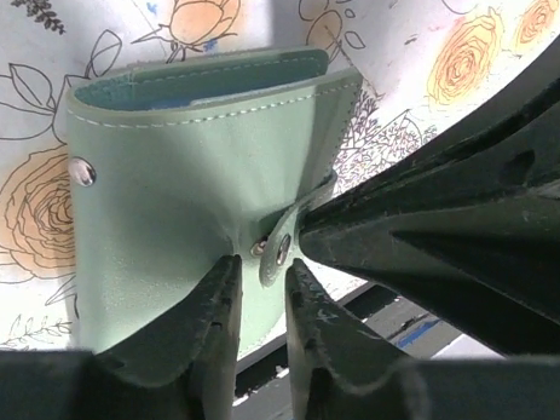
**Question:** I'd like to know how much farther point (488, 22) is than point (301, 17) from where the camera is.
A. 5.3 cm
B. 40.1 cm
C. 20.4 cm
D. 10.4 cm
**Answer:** A

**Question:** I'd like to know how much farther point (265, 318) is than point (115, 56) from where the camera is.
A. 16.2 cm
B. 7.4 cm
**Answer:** B

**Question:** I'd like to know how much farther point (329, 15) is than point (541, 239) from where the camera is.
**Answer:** 2.0 cm

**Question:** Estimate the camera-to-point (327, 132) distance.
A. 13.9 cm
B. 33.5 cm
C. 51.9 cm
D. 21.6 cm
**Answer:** A

